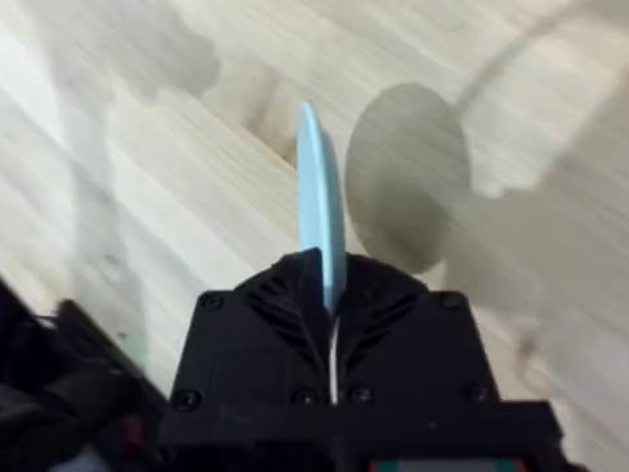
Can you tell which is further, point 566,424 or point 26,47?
point 26,47

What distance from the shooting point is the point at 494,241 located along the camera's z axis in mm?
272

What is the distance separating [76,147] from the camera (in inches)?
17.32

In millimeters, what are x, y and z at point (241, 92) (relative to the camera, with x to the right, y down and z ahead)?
(-50, -99, 329)

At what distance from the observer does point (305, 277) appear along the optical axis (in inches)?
6.43

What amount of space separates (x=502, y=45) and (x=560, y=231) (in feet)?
0.334

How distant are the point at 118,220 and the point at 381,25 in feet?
0.966

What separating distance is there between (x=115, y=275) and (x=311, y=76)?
0.936 ft

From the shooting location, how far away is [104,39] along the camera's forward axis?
1.256 feet

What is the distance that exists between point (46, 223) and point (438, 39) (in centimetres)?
43.0

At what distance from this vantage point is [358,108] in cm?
29.0

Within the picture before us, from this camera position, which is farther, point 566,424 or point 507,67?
point 566,424

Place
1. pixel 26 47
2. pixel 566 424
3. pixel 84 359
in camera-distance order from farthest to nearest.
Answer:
pixel 84 359 → pixel 26 47 → pixel 566 424

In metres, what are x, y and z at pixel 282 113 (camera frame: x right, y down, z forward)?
(-0.021, -0.081, 0.318)

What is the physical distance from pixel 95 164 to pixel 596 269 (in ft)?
1.311

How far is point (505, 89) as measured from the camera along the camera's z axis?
24.4 cm

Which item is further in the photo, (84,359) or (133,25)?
(84,359)

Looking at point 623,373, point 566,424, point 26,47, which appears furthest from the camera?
point 26,47

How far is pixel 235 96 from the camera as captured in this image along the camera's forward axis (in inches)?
13.13

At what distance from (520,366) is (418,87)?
17.7 cm

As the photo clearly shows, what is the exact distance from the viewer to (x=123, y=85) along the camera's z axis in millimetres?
386

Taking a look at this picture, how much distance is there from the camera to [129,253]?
44.6 cm

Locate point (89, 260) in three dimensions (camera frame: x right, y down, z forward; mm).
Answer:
(-221, 24, 480)
